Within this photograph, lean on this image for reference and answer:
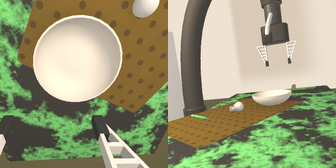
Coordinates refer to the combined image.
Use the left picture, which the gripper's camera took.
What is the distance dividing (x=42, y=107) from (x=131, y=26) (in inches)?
9.95

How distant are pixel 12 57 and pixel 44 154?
1.083 ft

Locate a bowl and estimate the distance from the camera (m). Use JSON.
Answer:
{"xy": [77, 58], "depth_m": 0.227}

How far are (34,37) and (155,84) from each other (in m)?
0.284

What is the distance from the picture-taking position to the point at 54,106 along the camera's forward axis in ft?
0.908

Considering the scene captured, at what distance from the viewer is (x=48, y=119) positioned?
29.3 cm

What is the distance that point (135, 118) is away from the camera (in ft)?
1.121

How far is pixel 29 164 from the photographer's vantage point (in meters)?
1.537

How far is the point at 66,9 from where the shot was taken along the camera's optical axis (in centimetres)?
18.8

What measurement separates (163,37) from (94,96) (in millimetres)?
169

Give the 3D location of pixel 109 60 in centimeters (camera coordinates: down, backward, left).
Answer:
(-4.4, -22.4, -4.5)

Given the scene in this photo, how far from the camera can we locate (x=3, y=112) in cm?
25.7

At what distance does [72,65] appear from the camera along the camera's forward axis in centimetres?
23.1

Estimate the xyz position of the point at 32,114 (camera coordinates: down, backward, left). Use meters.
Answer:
(0.079, -0.275, 0.137)

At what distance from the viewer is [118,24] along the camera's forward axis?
218 mm
